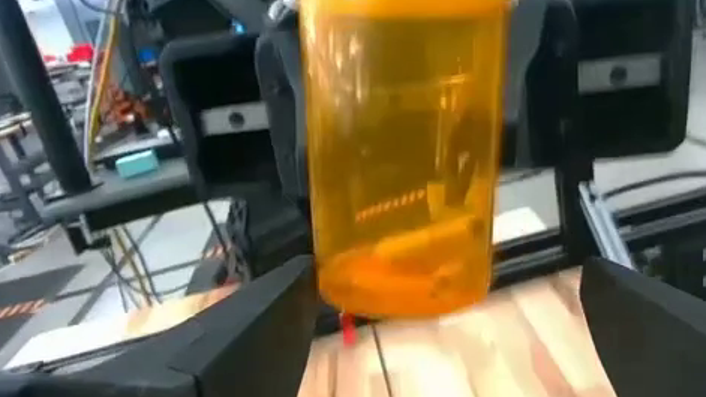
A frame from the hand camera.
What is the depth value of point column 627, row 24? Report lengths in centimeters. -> 15.1
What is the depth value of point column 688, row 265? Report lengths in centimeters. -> 55.2
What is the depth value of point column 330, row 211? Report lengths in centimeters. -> 10.2
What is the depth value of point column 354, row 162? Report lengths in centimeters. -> 9.6
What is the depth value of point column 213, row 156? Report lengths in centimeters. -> 19.4
